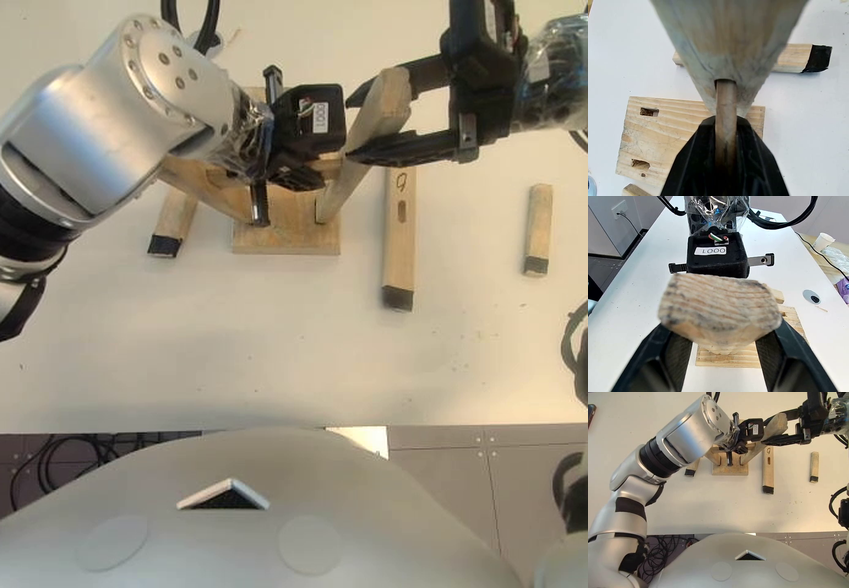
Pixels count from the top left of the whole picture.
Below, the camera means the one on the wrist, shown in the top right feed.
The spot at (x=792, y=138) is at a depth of 16 centimeters.
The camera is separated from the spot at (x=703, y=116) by 16 centimeters.
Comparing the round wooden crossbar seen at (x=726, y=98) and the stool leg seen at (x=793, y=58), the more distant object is the stool leg.
